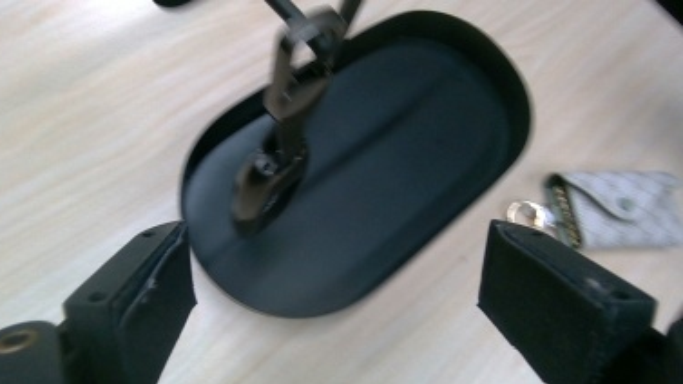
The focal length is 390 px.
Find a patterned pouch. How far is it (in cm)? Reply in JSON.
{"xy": [611, 207], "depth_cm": 29.7}
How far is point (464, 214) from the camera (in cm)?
30.4
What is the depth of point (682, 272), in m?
0.33
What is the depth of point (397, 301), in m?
0.28
